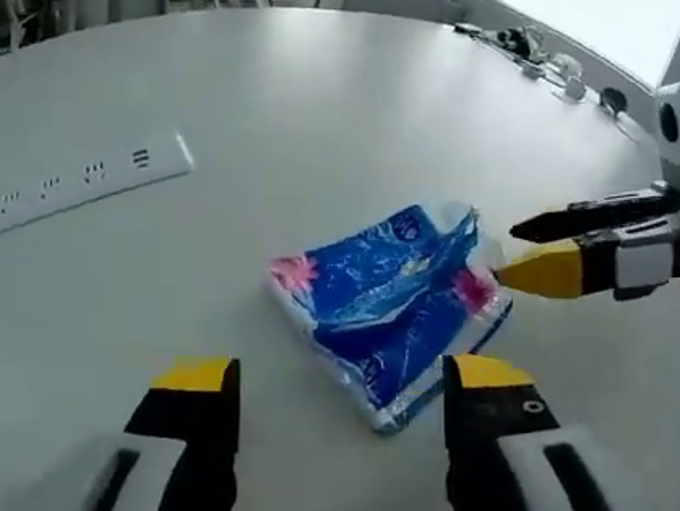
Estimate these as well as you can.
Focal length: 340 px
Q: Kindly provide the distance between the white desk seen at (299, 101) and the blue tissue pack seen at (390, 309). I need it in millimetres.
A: Around 274 mm
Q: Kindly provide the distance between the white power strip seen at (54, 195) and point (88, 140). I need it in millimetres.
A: Around 77 mm
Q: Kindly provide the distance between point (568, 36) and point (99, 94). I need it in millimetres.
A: Around 2204 mm
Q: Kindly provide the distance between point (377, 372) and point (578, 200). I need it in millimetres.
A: Around 345 mm
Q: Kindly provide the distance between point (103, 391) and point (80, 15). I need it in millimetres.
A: Around 1356 mm
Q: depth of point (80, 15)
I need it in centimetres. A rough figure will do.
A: Around 73 cm
